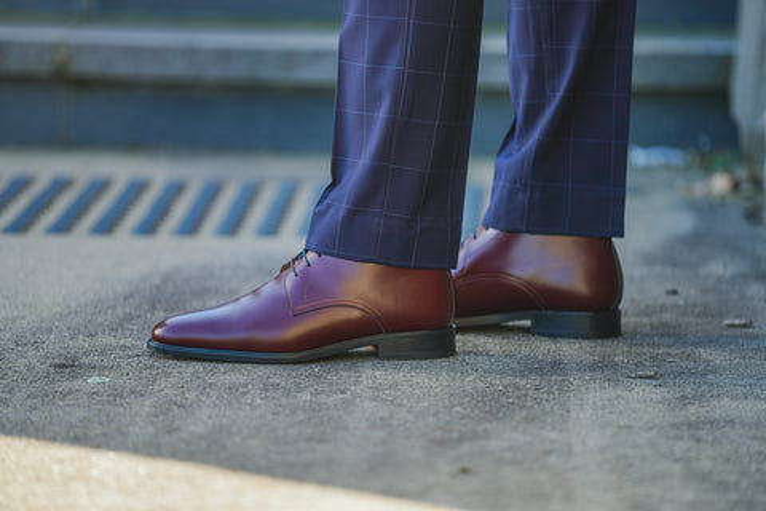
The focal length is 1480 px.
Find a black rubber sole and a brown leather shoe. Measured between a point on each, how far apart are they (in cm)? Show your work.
Black rubber sole: pixel (383, 347), depth ~ 140.8 cm
Brown leather shoe: pixel (321, 316), depth ~ 139.2 cm
Gap in the image plane ~ 6.6 cm
Depth gap = 140.8 - 139.2 = 1.6 cm
Distance = sqrt(gap in the image plane**2 + depth gap**2) = sqrt(6.6**2 + 1.6**2) = 6.8 cm
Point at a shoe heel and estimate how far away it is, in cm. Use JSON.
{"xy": [578, 324], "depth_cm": 154.4}
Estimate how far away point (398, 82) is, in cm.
135.9
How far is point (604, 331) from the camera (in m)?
1.544
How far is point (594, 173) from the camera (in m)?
1.554
